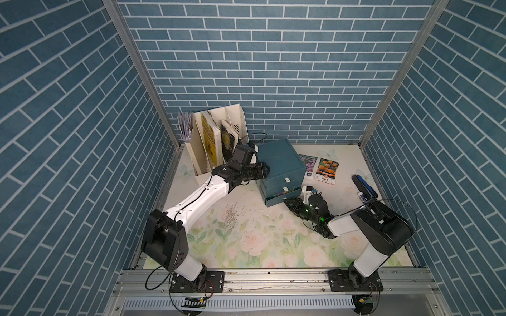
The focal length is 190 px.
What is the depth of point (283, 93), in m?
1.007
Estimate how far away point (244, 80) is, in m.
0.951
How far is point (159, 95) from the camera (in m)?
1.007
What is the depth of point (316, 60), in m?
0.877
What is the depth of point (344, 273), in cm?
76.6
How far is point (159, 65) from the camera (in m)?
0.894
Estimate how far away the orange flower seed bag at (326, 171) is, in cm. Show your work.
Opposite edges: (317, 168), (336, 174)
True size ≈ 11.4 cm
Apparent size = √((336 − 317)² + (174 − 168)²) = 20 px
Depth = focal length × true size ÷ apparent size = 190 × 11.4 ÷ 20 = 108.3 cm
